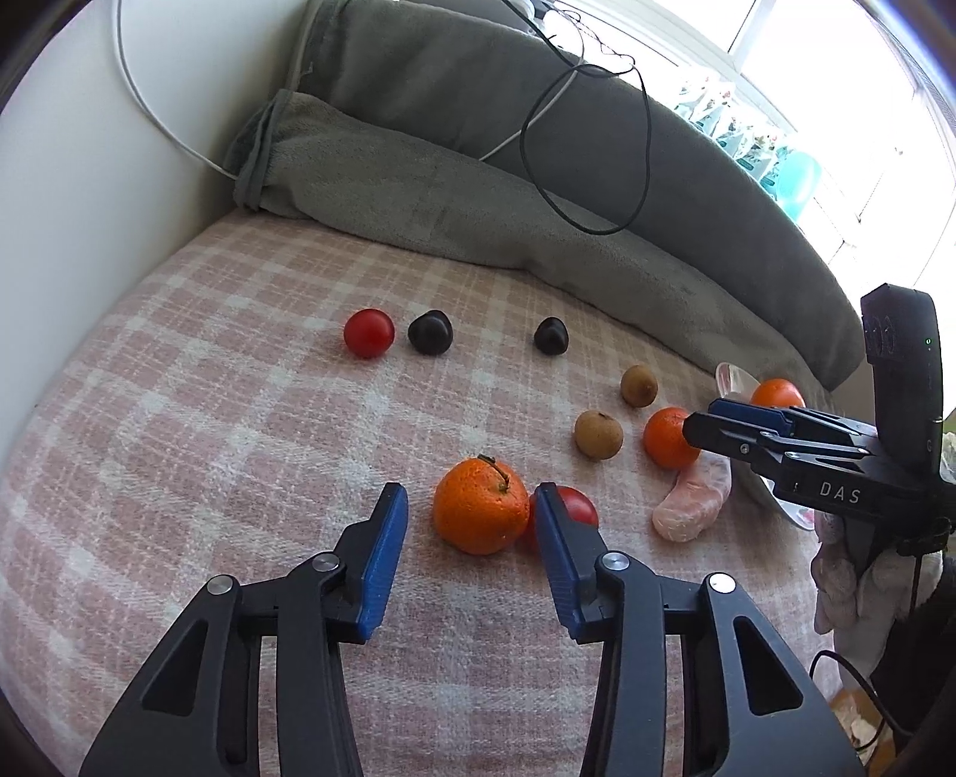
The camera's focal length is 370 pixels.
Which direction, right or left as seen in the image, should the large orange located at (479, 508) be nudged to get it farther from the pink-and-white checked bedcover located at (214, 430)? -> right
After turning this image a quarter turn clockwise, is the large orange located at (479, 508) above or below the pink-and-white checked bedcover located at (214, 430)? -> below
